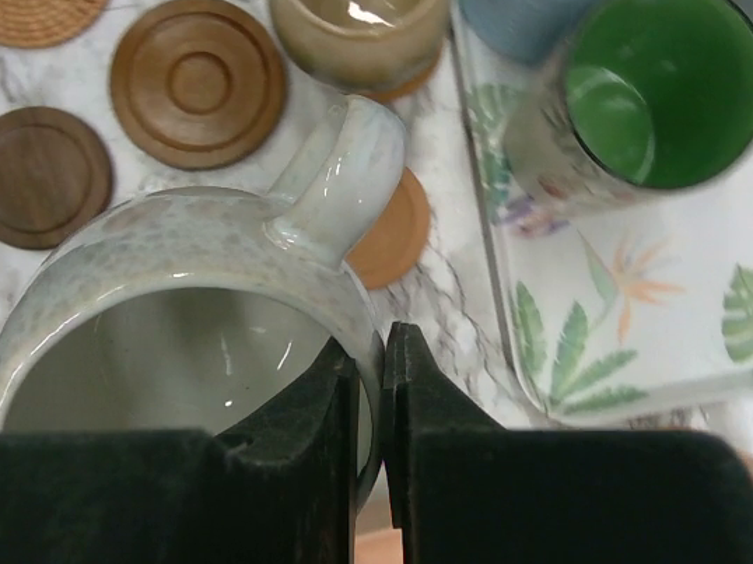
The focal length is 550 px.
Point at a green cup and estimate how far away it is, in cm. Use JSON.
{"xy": [647, 104], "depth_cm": 35.1}
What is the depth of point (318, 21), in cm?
26.4
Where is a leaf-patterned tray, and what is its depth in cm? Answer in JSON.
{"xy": [697, 297], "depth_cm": 36.7}
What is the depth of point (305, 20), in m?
0.266
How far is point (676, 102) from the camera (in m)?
0.323
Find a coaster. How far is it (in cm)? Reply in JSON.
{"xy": [196, 69], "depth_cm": 34.8}
